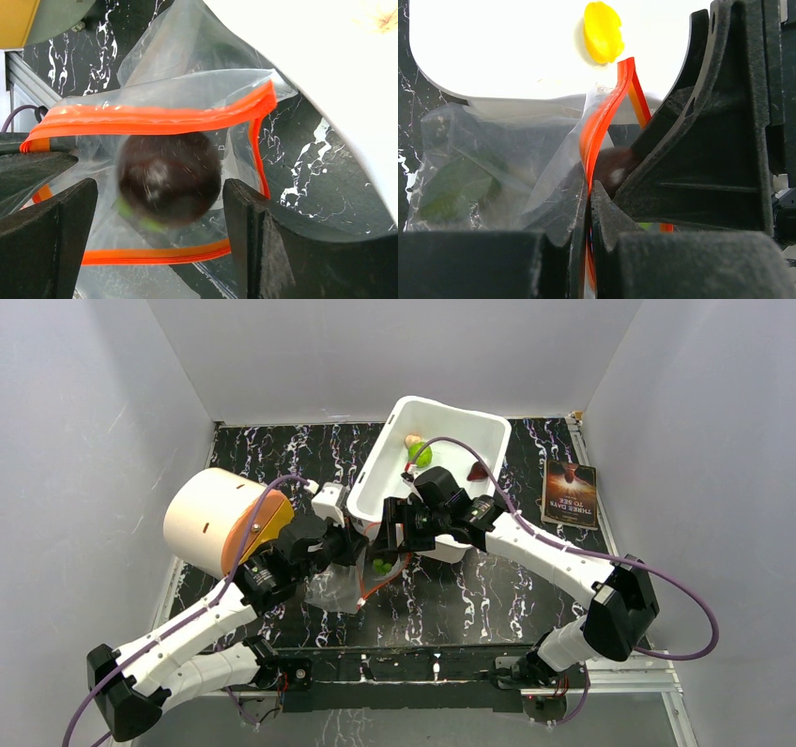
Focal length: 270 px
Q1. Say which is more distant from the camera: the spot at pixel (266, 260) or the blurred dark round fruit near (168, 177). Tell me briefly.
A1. The blurred dark round fruit near (168, 177), I'd say.

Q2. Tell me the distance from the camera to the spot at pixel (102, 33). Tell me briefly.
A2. Around 389 mm.

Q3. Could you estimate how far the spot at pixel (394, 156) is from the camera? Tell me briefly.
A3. The spot at pixel (394, 156) sits about 119 mm away.

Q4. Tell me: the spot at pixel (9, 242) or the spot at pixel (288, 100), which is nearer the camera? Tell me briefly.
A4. The nearer one is the spot at pixel (9, 242).

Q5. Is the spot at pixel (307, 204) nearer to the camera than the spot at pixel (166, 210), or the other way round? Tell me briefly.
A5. That's the spot at pixel (166, 210).

